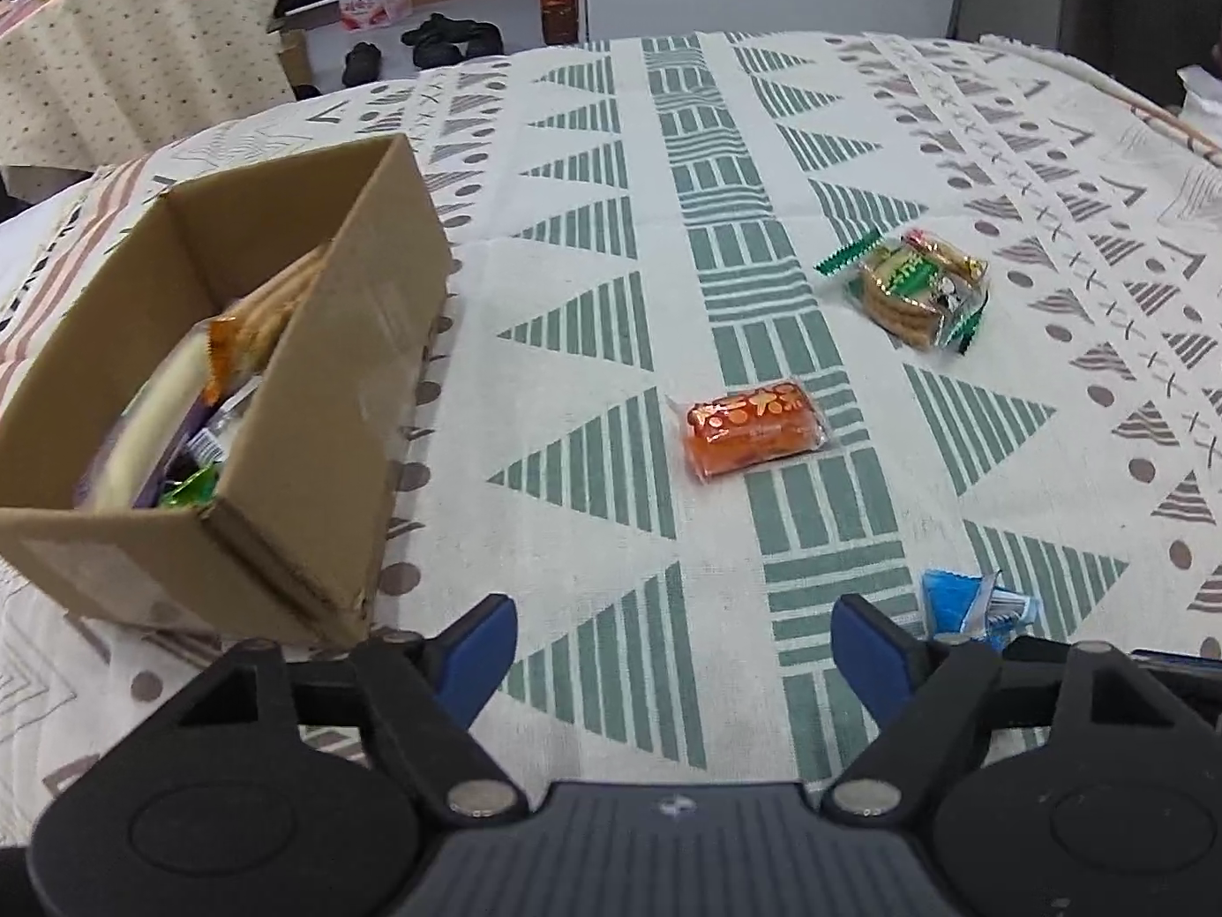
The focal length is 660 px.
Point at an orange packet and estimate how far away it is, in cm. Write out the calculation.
Pixel: (750, 430)
Edge pixels: (683, 447), (816, 410)
Apparent size = sqrt((816 - 683)^2 + (447 - 410)^2) = 138 px
Real size: about 5.4 cm
Distance from the camera = focal length * real size / apparent size = 660 * 5.4 / 138 = 25.8 cm
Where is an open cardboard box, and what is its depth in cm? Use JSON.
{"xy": [329, 425], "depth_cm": 18.2}
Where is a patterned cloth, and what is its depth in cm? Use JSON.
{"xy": [682, 152], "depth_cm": 40.7}
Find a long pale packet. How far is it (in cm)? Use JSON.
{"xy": [157, 412], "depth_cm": 20.9}
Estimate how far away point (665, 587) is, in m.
0.22
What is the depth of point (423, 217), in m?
0.26
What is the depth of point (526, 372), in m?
0.28
